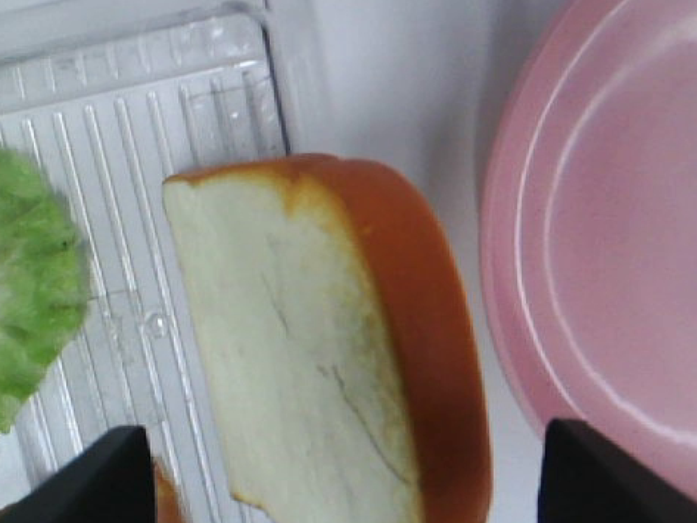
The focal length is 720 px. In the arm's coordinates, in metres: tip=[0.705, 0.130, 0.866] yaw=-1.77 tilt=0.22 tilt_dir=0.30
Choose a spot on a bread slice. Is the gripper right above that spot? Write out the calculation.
Bread slice: at (327, 308)
Going straight down, the gripper lands at: (352, 425)
Error right in the picture ≈ -0.006 m
Error up in the picture ≈ 0.022 m
Picture right, in the arm's axes = (cos(yaw), sin(yaw)) = (cos(-1.77), sin(-1.77)) = (-0.198, -0.980)
Picture up, in the arm's axes = (-sin(yaw), cos(yaw)) = (0.980, -0.198)
Move = error right × picture right + error up × picture up = -0.006 × (-0.198, -0.980) + 0.022 × (0.980, -0.198) = (0.023, 0.002) m
Target = tip + move = (0.705, 0.130) + (0.023, 0.002) = (0.728, 0.132) m
Distance to move = √(0.023² + 0.002²) = 0.023 m
Lined up (within 0.02 m)? 0.023 ≥ 0.02, so no
